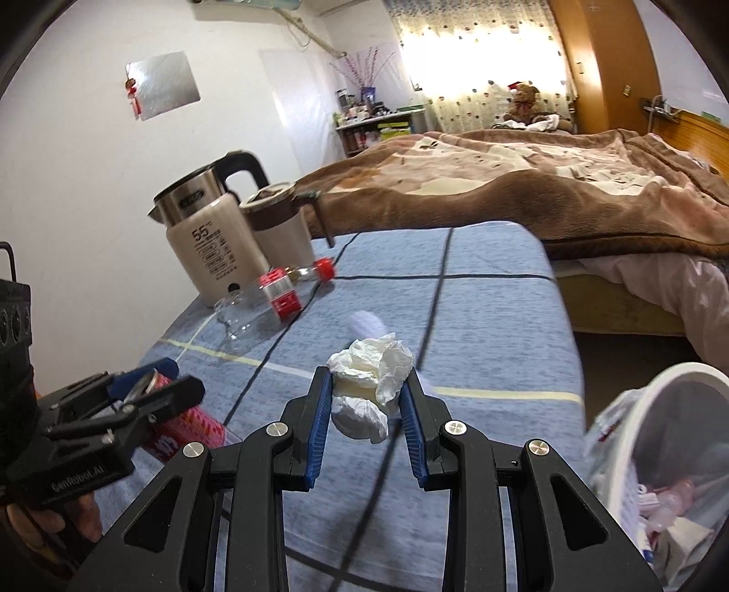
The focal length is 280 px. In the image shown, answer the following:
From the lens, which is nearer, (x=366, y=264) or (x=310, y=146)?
(x=366, y=264)

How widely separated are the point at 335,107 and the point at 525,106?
1714 mm

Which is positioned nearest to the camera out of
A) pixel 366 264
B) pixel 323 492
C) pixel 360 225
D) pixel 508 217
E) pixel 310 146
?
pixel 323 492

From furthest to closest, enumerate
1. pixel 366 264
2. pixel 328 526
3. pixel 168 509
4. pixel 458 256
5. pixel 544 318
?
pixel 366 264 → pixel 458 256 → pixel 544 318 → pixel 328 526 → pixel 168 509

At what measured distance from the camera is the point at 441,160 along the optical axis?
1.018 meters

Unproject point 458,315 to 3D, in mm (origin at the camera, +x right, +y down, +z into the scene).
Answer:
(94, 9, 265)

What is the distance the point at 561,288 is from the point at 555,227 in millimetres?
128

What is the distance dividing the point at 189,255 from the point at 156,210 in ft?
0.337

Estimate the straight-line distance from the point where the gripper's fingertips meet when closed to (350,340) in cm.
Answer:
15.5

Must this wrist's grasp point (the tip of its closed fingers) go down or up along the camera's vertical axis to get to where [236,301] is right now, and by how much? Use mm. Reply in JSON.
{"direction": "up", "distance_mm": 42}

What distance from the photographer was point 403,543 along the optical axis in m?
0.126

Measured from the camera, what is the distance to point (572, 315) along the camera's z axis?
48.5cm

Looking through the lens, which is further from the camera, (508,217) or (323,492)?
(508,217)

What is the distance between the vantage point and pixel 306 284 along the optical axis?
39.2 centimetres

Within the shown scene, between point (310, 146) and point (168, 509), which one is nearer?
point (168, 509)

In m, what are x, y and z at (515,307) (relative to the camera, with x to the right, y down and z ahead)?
(0.153, 0.001, 0.252)

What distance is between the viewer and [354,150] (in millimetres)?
2330

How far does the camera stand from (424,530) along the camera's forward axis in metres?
0.130

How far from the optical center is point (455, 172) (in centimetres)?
82.0

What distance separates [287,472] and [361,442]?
0.141 m

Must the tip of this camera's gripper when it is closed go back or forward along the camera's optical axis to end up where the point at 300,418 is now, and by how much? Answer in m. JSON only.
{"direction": "back", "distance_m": 0.043}

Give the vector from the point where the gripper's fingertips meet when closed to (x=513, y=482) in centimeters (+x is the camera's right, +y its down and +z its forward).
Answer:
(4.3, 1.5, -6.8)

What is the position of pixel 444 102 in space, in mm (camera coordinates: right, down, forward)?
(742, -1863, 1983)

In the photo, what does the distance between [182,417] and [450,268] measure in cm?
31.3

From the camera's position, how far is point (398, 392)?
0.105 meters

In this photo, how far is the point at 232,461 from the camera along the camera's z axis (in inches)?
2.60

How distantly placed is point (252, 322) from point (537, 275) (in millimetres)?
363
